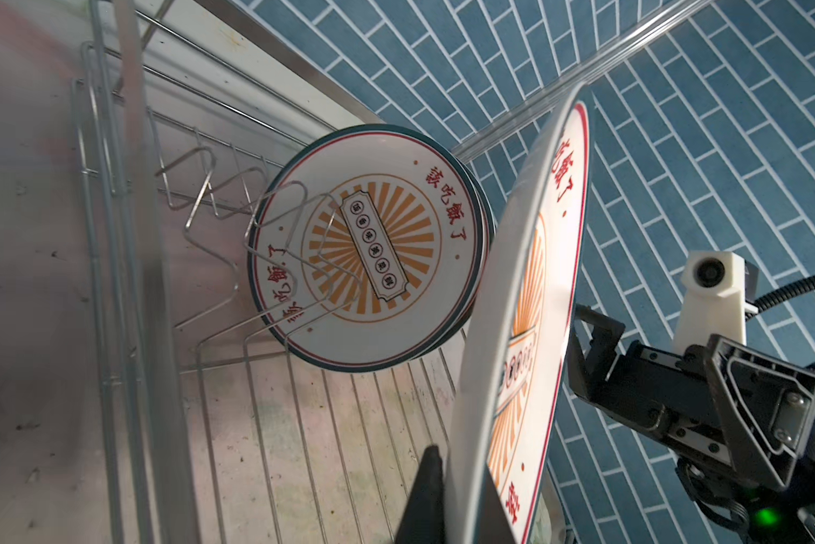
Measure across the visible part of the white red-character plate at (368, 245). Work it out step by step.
Actual size ≈ 18.0 cm
Edges: (332, 368), (400, 127)
Size in the image = √((400 − 332)² + (368 − 127)²) = 250 px
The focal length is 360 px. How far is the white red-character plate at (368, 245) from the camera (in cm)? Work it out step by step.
Depth = focal length × actual size ÷ size in the image = 360 × 18.0 ÷ 250 = 25.9 cm
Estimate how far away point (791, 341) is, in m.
0.564
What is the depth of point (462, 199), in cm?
27.8
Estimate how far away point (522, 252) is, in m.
0.077
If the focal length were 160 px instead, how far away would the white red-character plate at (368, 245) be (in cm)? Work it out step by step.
Depth = focal length × actual size ÷ size in the image = 160 × 18.0 ÷ 250 = 11.5 cm
